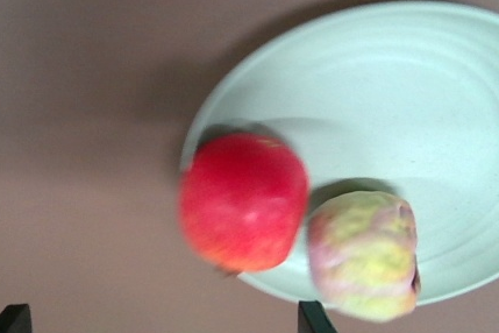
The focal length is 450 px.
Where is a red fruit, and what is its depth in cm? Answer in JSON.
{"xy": [244, 184], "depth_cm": 23.9}
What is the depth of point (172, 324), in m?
0.42
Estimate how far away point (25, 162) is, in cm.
32.9
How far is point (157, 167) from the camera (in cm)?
31.6
